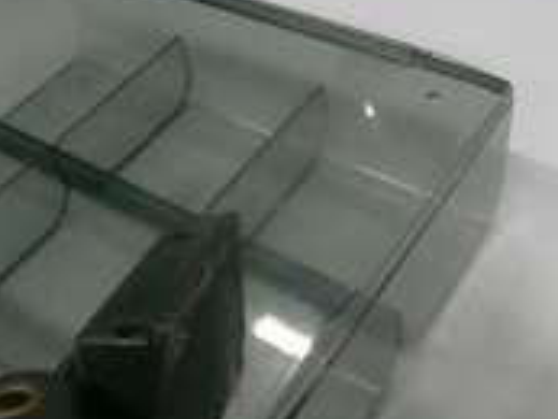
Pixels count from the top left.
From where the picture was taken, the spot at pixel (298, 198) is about 223 mm away.
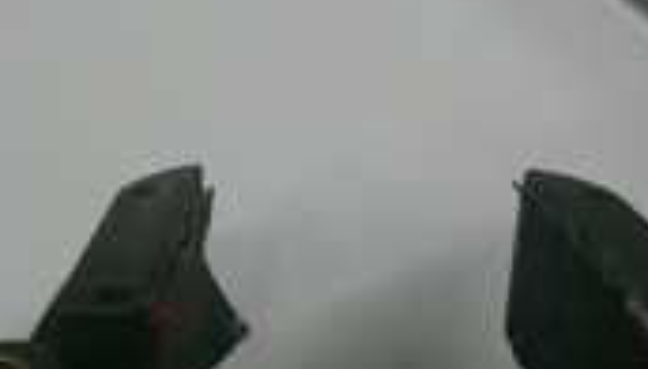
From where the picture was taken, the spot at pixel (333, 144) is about 149 mm away.
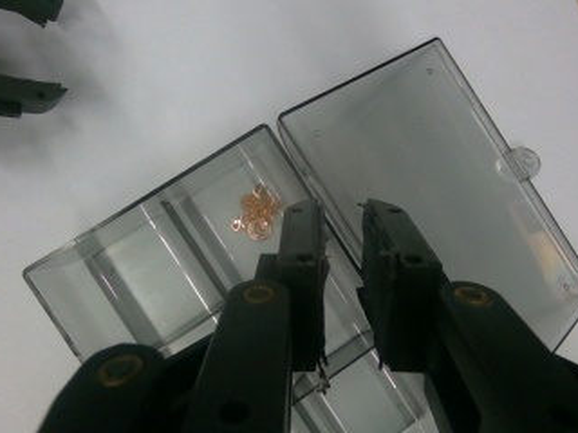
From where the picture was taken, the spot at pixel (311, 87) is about 227 mm away.
